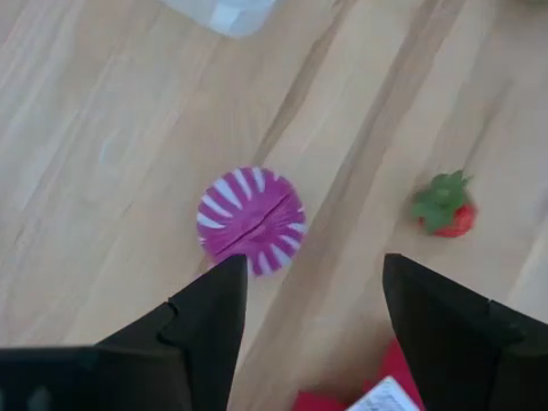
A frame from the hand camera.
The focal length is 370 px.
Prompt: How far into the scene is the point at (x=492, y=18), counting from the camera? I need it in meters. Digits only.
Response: 0.232

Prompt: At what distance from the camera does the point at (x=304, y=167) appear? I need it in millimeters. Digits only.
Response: 216

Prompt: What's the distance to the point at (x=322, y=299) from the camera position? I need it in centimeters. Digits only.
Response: 21.8

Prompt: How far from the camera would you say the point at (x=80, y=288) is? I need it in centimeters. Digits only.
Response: 20.0

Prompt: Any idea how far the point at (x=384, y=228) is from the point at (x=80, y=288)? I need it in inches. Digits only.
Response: 6.9

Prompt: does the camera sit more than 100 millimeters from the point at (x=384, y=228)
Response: Yes.

